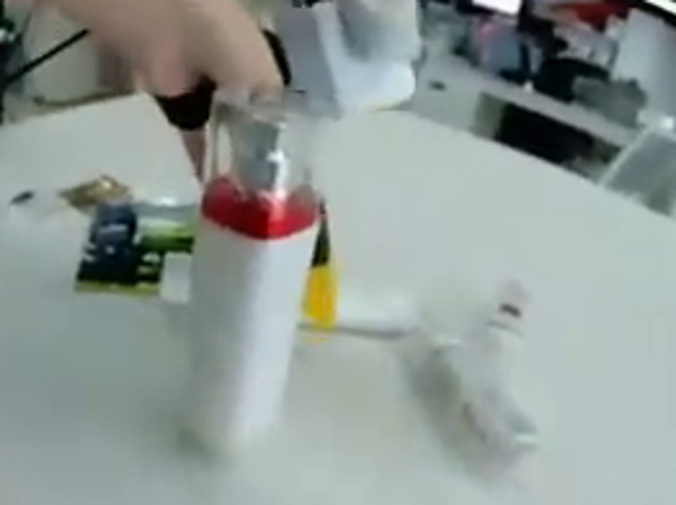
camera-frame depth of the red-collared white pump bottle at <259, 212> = 0.191 m
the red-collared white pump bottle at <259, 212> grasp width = 0.044 m
